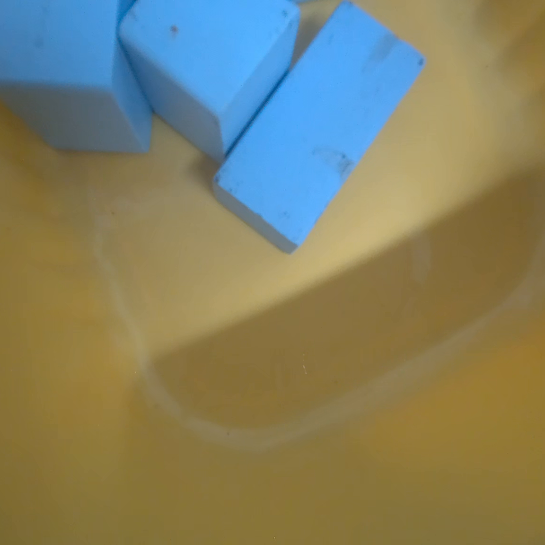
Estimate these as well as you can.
Input: If this photo were flipped horizontally, left to right, would the light-blue block at (x=297, y=152) be on the left or right side of the blue brick at (x=209, y=52)?
Output: left
Input: If the arm swaps the places of the light-blue block at (x=297, y=152) and the blue brick at (x=209, y=52), which way does the blue brick at (x=209, y=52) travel in the image, left or right?
Output: right
